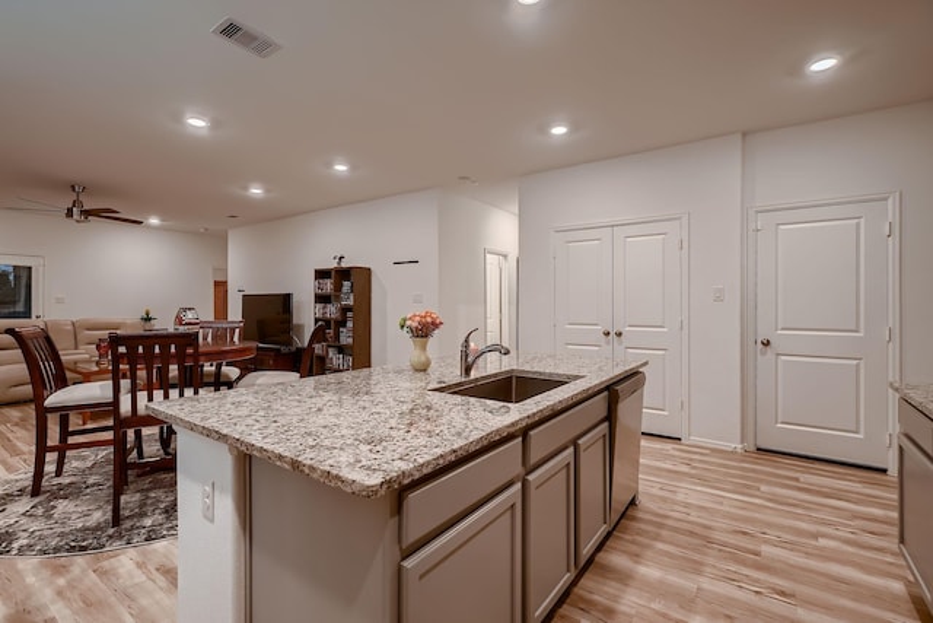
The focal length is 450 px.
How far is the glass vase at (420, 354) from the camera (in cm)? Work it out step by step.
Edge pixels: (420, 337), (420, 372)
Actual span ≈ 18.2 cm
Apparent span = 372 - 337 = 35 px
Distance from the camera = focal length · actual span / apparent span = 450 · 18.2 / 35 = 234.0 cm
